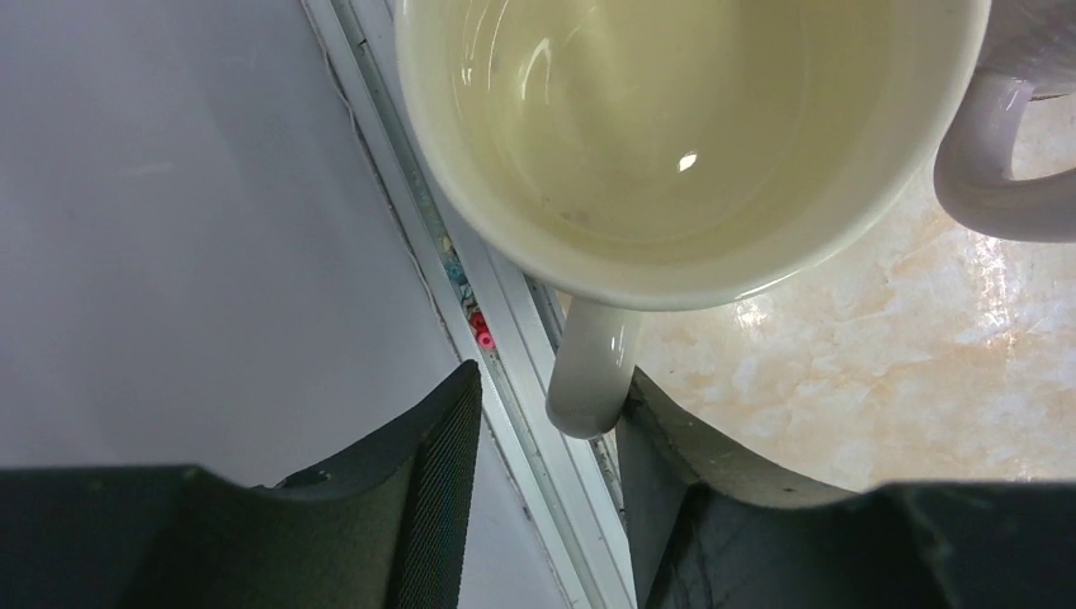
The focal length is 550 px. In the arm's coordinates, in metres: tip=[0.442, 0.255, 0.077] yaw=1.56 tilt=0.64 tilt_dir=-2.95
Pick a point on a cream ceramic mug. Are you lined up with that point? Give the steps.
Cream ceramic mug: pixel (670, 145)
Spot straight below the gripper: (571, 318)
Error right in the image ≈ 0.032 m
Error up in the image ≈ 0.062 m
Image right, in the arm's axes = (cos(yaw), sin(yaw)) = (cos(1.56), sin(1.56)) = (0.011, 1.000)
Image up, in the arm's axes = (-sin(yaw), cos(yaw)) = (-1.000, 0.011)
Move = error right × image right + error up × image up = 0.032 × (0.011, 1.000) + 0.062 × (-1.000, 0.011) = (-0.062, 0.033) m
Goal = tip + move = (0.442, 0.255) + (-0.062, 0.033) = (0.380, 0.288) m
Length of the move = √((-0.062)² + 0.033²) = 0.070 m
Lined up (within 0.02 m)? 0.070 ≥ 0.02, so no
